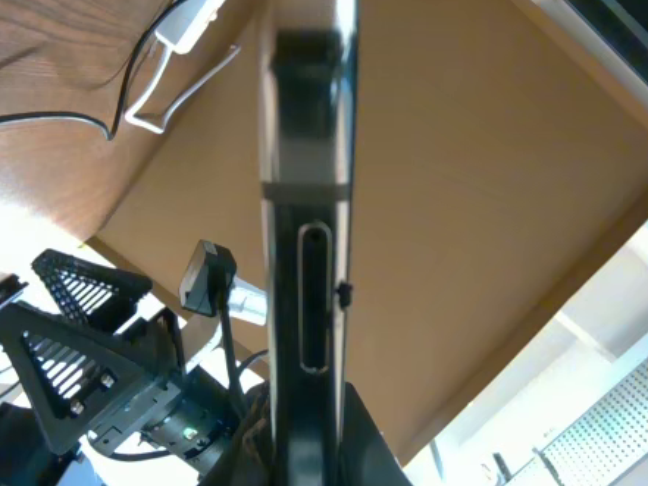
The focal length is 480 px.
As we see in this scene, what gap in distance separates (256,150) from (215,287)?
1.878ft

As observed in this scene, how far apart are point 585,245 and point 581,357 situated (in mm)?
2194

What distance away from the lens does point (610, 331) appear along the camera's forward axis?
2.399 meters

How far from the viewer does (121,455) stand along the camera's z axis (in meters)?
0.303

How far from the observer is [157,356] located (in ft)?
0.886

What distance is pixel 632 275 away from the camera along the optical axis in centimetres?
230.9

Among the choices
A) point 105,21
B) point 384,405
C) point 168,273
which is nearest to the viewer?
point 105,21

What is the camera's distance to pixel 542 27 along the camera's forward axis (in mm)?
805

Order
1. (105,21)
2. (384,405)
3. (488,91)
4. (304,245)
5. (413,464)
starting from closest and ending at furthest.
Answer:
(304,245)
(105,21)
(488,91)
(384,405)
(413,464)

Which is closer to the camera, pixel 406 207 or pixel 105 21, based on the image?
pixel 105 21

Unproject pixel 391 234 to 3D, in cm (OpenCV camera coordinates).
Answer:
(12.6, -1.7, 89.7)

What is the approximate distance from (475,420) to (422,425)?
7.553 ft

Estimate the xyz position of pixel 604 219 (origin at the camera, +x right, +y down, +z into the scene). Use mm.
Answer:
(532, -45, 905)

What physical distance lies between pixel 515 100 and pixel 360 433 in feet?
2.881

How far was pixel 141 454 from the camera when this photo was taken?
316 mm

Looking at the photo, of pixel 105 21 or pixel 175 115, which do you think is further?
pixel 175 115

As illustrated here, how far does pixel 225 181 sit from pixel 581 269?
0.696 metres

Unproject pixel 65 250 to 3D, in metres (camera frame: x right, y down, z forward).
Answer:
(-0.403, 0.011, 0.735)

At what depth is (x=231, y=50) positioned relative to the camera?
31.55 inches

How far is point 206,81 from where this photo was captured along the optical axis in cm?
82.5

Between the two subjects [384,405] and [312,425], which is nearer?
[312,425]

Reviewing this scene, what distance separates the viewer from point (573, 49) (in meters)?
0.817

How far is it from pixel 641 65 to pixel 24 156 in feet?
3.164
